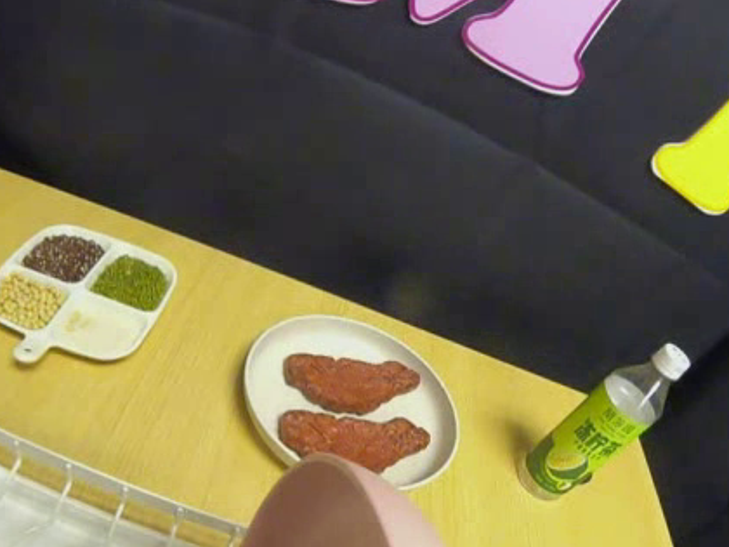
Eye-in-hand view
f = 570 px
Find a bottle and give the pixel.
<597, 426>
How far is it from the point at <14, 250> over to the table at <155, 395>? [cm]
23.9 cm
